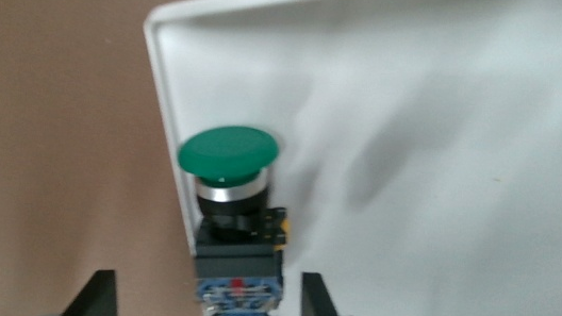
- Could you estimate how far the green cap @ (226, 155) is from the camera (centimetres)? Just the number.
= 16.8
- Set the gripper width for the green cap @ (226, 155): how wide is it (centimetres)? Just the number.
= 4.0
